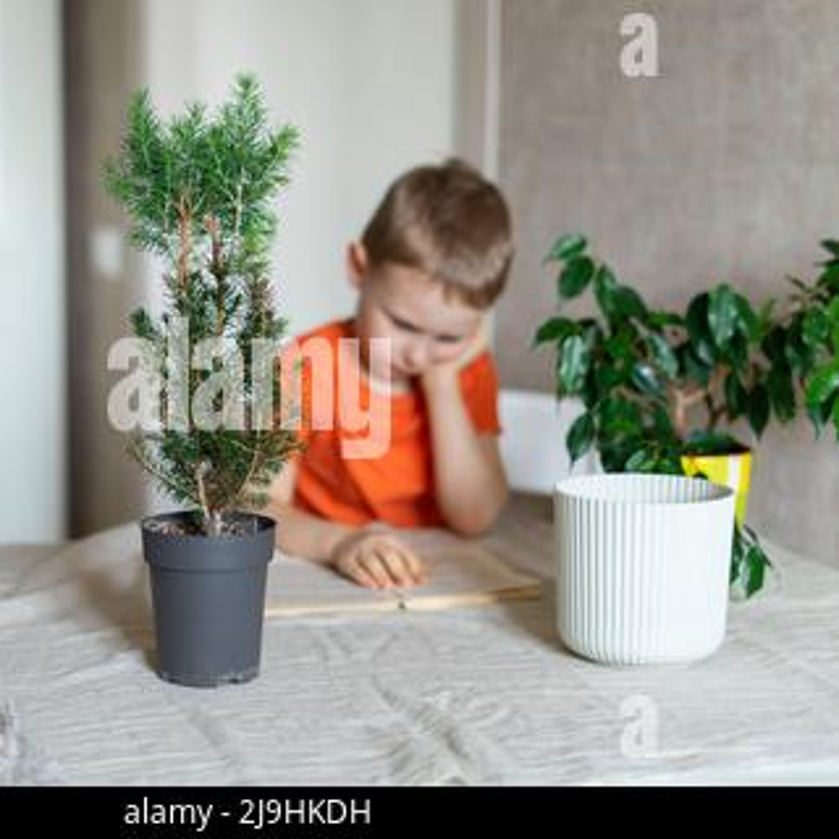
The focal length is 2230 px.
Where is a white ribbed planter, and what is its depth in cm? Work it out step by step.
Location: (643, 567)
Edge pixels: (638, 475), (646, 662)
Span in pixels = √((646 - 638)² + (662 - 475)²) = 187 px
Real span ≈ 14.9 cm
Depth = focal length · real span / span in pixels = 2230 · 14.9 / 187 = 177.7 cm
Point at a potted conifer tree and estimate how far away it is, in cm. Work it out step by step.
Location: (218, 381)
Edge pixels: (203, 108), (213, 685)
Span in pixels = √((213 - 203)² + (685 - 108)²) = 577 px
Real span ≈ 44.1 cm
Depth = focal length · real span / span in pixels = 2230 · 44.1 / 577 = 170.4 cm
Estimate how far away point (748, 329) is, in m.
2.10
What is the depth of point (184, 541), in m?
1.70
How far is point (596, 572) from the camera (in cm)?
179.3
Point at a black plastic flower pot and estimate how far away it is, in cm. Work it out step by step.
Location: (208, 599)
Edge pixels: (187, 515), (211, 685)
Span in pixels = √((211 - 187)² + (685 - 515)²) = 172 px
Real span ≈ 13.2 cm
Depth = focal length · real span / span in pixels = 2230 · 13.2 / 172 = 171.1 cm
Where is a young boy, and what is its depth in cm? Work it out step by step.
Location: (407, 381)
Edge pixels: (360, 580), (460, 161)
Span in pixels = √((460 - 360)² + (580 - 161)²) = 431 px
Real span ≈ 44.8 cm
Depth = focal length · real span / span in pixels = 2230 · 44.8 / 431 = 231.8 cm
